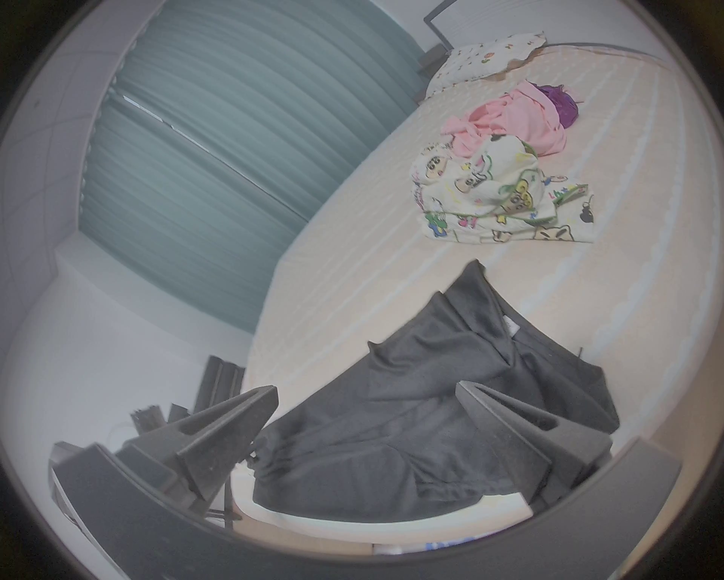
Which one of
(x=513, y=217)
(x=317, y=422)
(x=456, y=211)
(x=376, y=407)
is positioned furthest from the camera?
(x=317, y=422)

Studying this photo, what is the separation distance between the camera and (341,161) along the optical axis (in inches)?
53.16

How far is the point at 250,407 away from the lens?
6.6 cm

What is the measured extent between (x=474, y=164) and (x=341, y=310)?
1.162ft

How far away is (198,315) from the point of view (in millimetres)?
1860

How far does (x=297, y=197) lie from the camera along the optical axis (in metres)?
1.47

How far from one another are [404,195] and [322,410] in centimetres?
51.1

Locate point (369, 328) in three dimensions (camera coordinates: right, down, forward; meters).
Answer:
(0.014, 0.064, 0.329)

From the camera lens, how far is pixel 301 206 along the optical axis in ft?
4.97

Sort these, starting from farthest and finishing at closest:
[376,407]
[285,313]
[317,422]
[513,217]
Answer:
[285,313] → [317,422] → [376,407] → [513,217]

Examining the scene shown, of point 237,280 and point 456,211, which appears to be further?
point 237,280

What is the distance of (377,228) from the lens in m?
0.48

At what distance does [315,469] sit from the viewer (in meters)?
0.24

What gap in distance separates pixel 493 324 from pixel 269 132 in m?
1.73

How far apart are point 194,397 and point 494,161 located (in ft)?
8.17

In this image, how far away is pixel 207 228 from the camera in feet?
4.67

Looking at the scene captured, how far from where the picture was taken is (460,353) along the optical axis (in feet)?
0.57

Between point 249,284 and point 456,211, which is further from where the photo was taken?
point 249,284

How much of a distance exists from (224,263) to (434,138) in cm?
197.4

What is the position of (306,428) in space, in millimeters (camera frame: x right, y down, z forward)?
(-101, 250, 304)

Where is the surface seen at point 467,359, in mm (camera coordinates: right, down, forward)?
(99, 64, 163)

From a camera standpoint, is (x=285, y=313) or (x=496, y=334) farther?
(x=285, y=313)

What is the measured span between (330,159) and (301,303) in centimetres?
127.0
